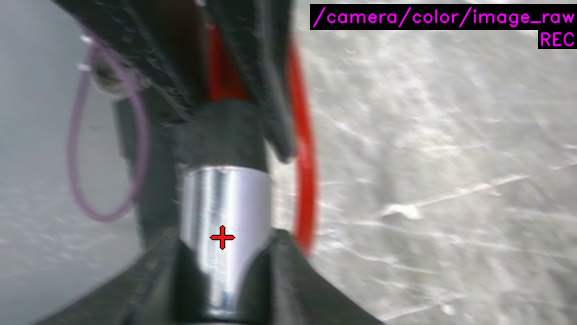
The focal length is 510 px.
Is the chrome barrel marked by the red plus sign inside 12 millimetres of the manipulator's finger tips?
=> no
